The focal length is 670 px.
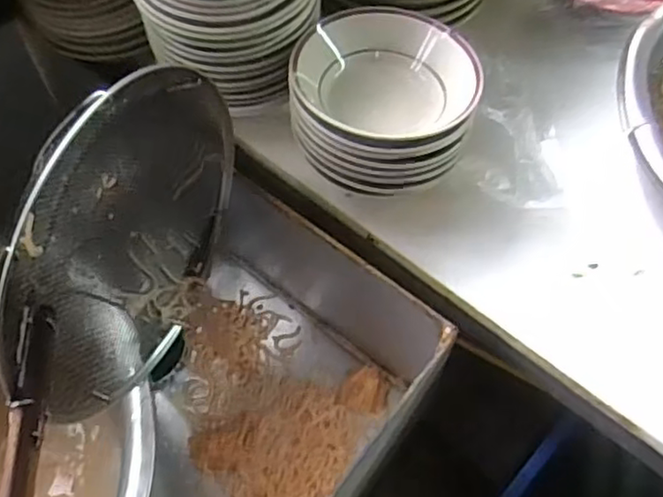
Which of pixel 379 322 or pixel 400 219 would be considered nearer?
pixel 400 219

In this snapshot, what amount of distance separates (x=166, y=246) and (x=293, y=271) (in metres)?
0.211

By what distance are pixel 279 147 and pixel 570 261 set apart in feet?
1.004

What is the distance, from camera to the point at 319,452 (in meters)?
0.725

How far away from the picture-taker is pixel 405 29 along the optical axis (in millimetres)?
642

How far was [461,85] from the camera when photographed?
23.83 inches

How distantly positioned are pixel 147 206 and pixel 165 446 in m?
0.288

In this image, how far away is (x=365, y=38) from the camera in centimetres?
64.7

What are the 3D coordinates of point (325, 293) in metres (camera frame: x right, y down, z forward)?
(-0.008, 0.053, 0.792)

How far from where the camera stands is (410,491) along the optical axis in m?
1.210

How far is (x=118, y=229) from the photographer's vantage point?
23.39 inches

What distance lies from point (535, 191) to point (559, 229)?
4.3 centimetres

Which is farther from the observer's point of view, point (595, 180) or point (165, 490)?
point (165, 490)

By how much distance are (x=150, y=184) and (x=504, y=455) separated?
0.552 metres

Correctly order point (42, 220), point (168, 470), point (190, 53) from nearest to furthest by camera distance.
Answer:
point (42, 220) < point (190, 53) < point (168, 470)

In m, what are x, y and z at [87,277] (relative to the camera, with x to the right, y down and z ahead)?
(-0.209, 0.025, 0.570)

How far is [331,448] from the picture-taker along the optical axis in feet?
2.395

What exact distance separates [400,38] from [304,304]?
0.327 m

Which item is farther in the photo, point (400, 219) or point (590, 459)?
point (590, 459)

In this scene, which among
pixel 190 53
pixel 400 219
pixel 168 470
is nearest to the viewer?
pixel 190 53

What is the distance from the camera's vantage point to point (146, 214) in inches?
24.10

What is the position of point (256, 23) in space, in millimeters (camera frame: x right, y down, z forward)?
(-65, -196, 574)

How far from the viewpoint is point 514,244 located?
656mm
